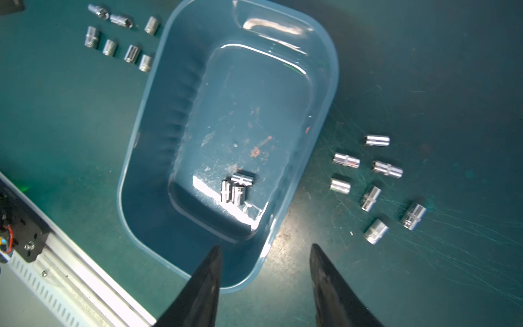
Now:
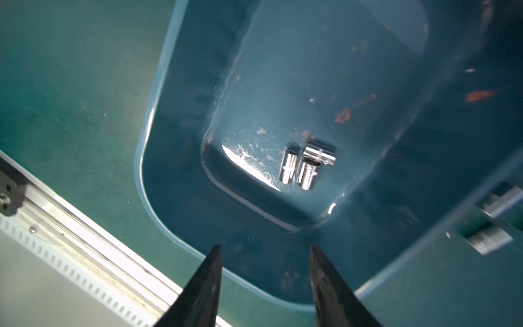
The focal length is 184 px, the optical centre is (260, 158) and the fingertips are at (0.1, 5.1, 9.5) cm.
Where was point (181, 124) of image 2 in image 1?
[151, 169]
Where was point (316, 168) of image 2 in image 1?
[241, 189]
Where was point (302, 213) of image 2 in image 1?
[239, 226]
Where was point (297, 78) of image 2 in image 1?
[224, 132]
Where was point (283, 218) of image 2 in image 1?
[226, 233]
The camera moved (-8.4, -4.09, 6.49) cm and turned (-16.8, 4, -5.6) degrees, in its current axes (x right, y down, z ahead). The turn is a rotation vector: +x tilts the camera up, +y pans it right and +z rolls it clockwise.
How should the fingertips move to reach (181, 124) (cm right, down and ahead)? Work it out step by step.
In image 1: (151, 169)
Lens distortion: small
Without the rotation = (151, 169) rotated by (16.8, -4, 5.6) degrees = (131, 101)
Parallax in x = 131 - 181 = -50 px
Pixels from centre = 131 - 260 = -129 px
Depth = (focal length · move right - pixels from centre · move ahead) / parallax = (184 · (-8.4) - (-129) · 6.49) / (-50) = (-1545.6 - (-837.21)) / (-50) = -708.39 / (-50) = 14.2 cm
Right of the camera ≈ -6.1 cm
Down from the camera ≈ -2.4 cm
From the fingertips = (right, down, depth) - fingertips = (-6.1, -2.4, 14.2) - (0.1, 5.1, 9.5) = (-6.2, -7.5, 4.7) cm
Between the fingers? no
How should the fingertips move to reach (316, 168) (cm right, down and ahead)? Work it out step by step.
In image 1: (241, 189)
Lens distortion: small
Without the rotation = (241, 189) rotated by (16.8, -4, 5.6) degrees = (228, 132)
Parallax in x = 228 - 316 = -88 px
Pixels from centre = 228 - 260 = -32 px
Depth = (focal length · move right - pixels from centre · move ahead) / parallax = (184 · (-8.4) - (-32) · 6.49) / (-88) = (-1545.6 - (-207.68)) / (-88) = -1337.92 / (-88) = 15.2 cm
Right of the camera = (x - centre x) · depth / focal length = (316 - 260) · 15.2 / 184 = 4.6 cm
Down from the camera = (y - centre y) · depth / focal length = (168 - 158) · 15.2 / 184 = 0.8 cm
From the fingertips = (right, down, depth) - fingertips = (4.6, 0.8, 15.2) - (0.1, 5.1, 9.5) = (4.5, -4.3, 5.7) cm
Between the fingers? no
